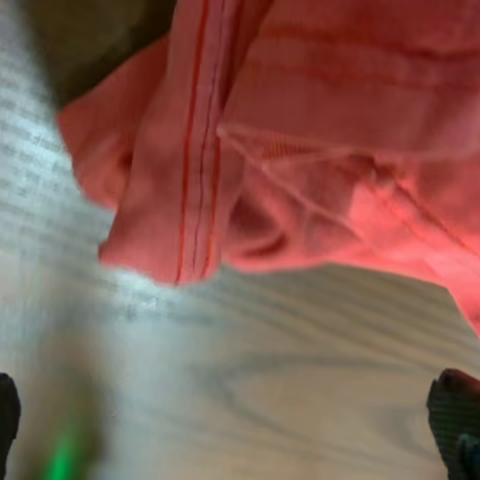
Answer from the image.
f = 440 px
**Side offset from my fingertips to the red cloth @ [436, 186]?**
Around 5.8 centimetres to the right.

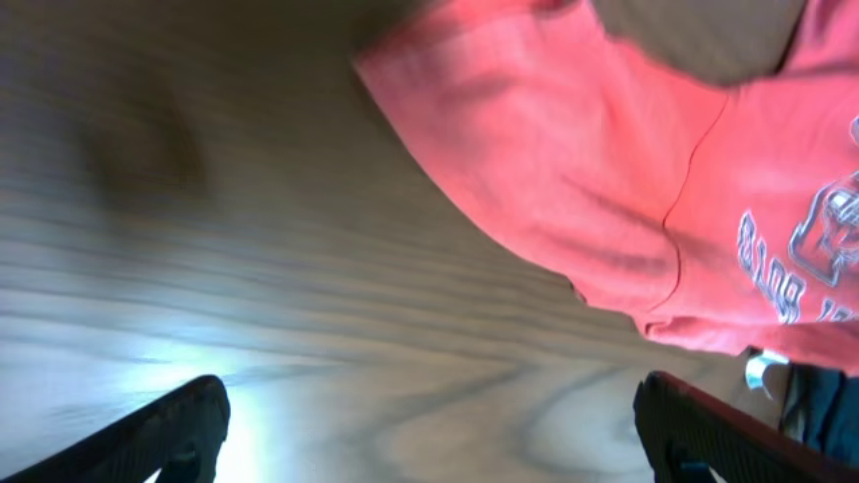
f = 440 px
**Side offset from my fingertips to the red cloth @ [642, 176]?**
Around 12.4 centimetres to the right.

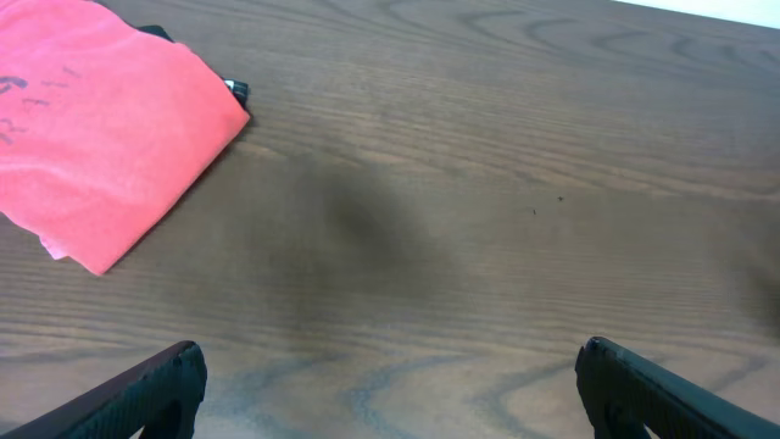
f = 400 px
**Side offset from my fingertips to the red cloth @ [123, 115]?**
Around 21.6 centimetres to the left.

